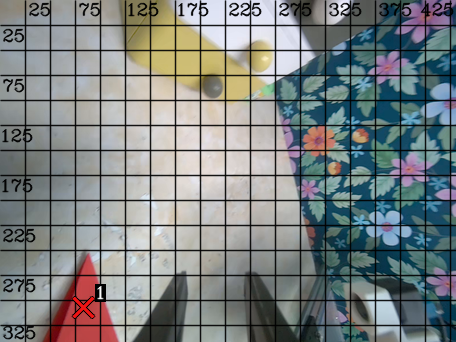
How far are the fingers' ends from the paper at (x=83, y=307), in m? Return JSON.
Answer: {"value_m": 0.118}
